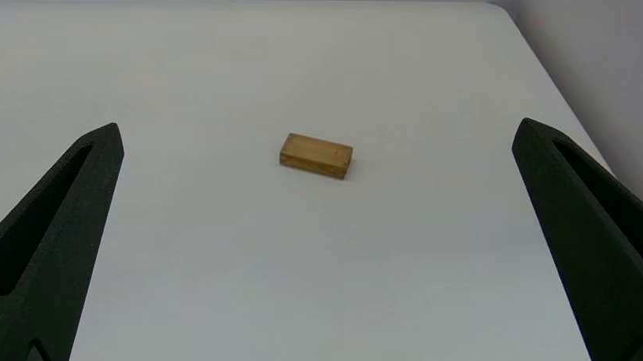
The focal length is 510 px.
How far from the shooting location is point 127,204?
15.51 inches

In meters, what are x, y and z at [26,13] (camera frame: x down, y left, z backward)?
(-0.223, 0.394, -0.631)

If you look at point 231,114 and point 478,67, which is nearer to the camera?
point 231,114

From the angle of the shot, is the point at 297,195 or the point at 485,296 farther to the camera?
the point at 297,195

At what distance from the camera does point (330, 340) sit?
321 mm

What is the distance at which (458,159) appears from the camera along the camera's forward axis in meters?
0.457

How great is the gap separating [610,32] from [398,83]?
0.207m

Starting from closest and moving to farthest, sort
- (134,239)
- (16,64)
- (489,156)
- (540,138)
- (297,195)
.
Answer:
1. (540,138)
2. (134,239)
3. (297,195)
4. (489,156)
5. (16,64)

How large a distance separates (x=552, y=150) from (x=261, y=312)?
0.253 metres

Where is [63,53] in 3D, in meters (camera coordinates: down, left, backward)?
(-0.148, 0.301, -0.558)

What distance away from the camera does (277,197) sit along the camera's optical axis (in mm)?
410

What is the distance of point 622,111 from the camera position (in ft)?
1.653

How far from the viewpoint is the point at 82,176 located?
98 mm

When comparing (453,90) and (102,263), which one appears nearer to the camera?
(102,263)

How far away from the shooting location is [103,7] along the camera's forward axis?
0.651 m

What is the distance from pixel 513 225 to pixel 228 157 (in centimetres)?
23.6

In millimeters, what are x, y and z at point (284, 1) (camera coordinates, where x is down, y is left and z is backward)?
(-245, 51, -681)

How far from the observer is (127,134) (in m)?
0.456

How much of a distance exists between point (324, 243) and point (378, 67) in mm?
262

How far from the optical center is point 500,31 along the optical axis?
25.25 inches

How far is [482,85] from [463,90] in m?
0.025

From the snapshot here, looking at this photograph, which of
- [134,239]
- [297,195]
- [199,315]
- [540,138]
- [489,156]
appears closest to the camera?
[540,138]

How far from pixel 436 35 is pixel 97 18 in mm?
431
